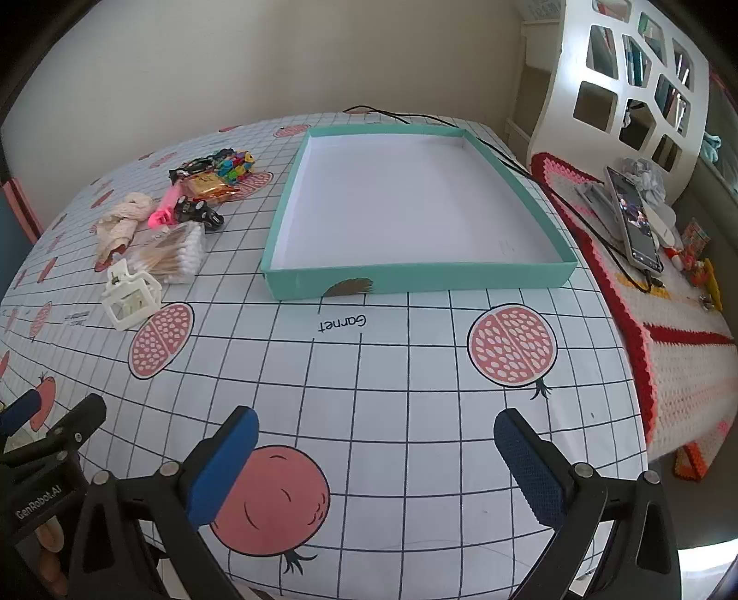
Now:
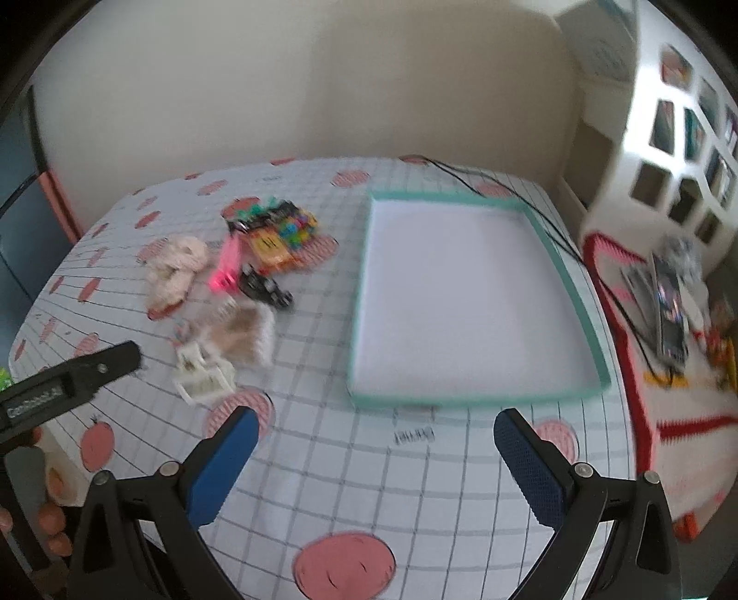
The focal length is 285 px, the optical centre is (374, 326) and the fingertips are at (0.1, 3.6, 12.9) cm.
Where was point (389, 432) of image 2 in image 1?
[314, 323]
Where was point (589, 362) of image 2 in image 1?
[546, 246]
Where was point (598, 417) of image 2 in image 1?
[572, 309]
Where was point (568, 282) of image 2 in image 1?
[515, 184]
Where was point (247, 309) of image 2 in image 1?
[178, 229]
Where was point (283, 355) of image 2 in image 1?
[208, 267]
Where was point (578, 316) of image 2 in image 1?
[529, 210]
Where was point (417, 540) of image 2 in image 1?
[355, 454]
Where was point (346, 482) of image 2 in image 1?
[263, 382]
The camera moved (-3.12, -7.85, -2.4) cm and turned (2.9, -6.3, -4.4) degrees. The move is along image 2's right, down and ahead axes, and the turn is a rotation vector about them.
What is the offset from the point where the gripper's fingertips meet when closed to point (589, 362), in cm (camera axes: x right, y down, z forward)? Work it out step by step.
In image 1: (546, 246)
Lens distortion: too large to triangulate
Estimated depth ≈ 21.7 cm
Right of the camera ≈ 21.0 cm
Down from the camera ≈ 3.5 cm
From the fingertips = (right, down, depth) - fingertips = (21.0, 3.5, 21.7) - (0.1, 3.6, 12.9) = (20.9, -0.1, 8.8) cm
Between the fingers? no
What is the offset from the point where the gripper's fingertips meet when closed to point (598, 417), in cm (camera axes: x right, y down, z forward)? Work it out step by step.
In image 1: (572, 309)
Lens distortion: too large to triangulate
Estimated depth ≈ 19.2 cm
Right of the camera ≈ 20.6 cm
Down from the camera ≈ 8.4 cm
From the fingertips = (right, down, depth) - fingertips = (20.6, 8.4, 19.2) - (0.1, 3.6, 12.9) = (20.5, 4.8, 6.3) cm
Between the fingers? no
